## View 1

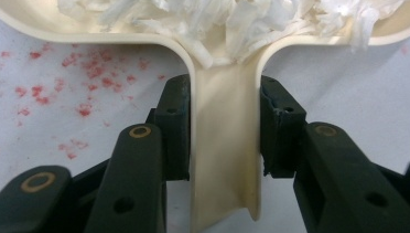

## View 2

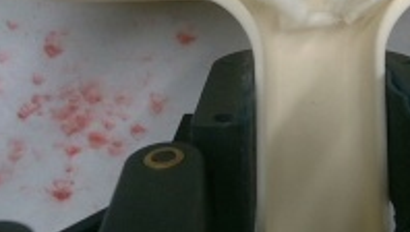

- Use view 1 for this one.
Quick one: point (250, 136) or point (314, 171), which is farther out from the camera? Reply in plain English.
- Point (250, 136), by depth.
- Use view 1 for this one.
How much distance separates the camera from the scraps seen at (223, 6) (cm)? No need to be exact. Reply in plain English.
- Roughly 8 cm.
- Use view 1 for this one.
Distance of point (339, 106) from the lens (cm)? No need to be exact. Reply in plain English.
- Around 11 cm.
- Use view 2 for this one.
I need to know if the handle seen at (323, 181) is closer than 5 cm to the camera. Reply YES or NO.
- NO
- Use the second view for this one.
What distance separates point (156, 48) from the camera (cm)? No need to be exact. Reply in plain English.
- Looks like 12 cm.
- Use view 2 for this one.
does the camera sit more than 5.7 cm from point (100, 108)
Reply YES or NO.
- YES
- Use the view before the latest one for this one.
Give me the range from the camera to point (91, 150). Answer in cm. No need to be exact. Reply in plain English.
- Somewhere near 11 cm.
